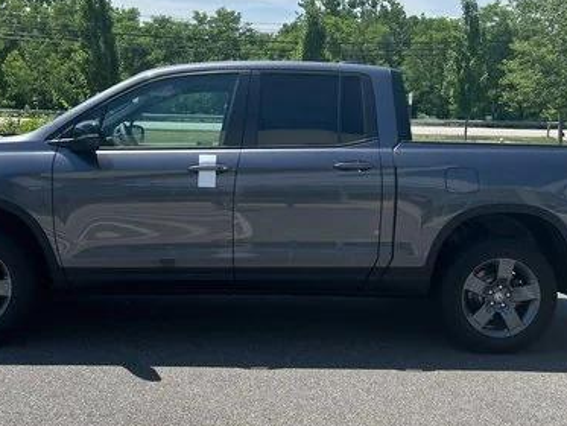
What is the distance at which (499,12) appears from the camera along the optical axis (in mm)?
61002

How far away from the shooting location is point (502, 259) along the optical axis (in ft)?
17.5

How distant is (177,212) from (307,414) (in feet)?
5.15

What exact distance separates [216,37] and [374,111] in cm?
6490

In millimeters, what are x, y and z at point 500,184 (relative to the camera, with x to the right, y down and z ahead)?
(1402, -183, 5217)

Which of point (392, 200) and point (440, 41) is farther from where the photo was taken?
point (440, 41)

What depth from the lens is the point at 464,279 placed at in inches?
209

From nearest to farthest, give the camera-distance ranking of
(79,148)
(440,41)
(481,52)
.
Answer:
(79,148)
(481,52)
(440,41)

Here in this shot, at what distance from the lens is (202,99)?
17.4ft

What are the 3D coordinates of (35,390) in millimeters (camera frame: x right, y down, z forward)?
(-1392, 993, 4549)

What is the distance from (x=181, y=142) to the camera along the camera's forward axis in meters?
5.23

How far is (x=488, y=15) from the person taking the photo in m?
63.0

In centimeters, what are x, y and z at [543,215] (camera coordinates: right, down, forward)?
(169, 1, 528)

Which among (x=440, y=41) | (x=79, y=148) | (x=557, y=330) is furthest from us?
(x=440, y=41)

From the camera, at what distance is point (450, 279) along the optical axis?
5320mm

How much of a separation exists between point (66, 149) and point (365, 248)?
6.64 ft

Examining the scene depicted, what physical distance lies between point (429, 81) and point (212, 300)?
59761 mm

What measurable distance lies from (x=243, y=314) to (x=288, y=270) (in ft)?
3.88

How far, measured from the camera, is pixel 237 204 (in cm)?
512

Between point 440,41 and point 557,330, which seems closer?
point 557,330

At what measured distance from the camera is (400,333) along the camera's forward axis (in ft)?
19.3

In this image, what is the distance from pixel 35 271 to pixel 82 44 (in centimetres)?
4209
